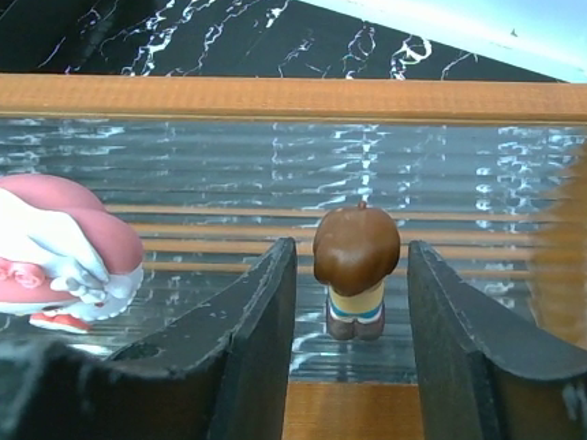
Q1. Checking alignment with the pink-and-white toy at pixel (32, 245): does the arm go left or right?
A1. left

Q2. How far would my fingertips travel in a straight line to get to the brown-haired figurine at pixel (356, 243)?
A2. about 14 millimeters

